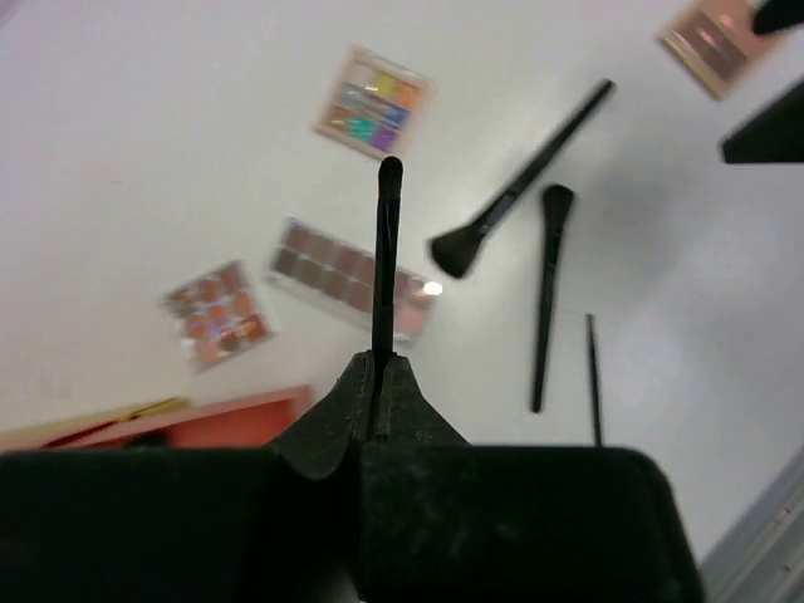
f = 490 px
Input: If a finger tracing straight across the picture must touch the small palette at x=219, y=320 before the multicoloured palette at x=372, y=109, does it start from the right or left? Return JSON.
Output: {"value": "left"}
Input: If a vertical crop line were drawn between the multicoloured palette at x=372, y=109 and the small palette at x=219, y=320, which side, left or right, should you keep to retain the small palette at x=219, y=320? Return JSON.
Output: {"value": "left"}
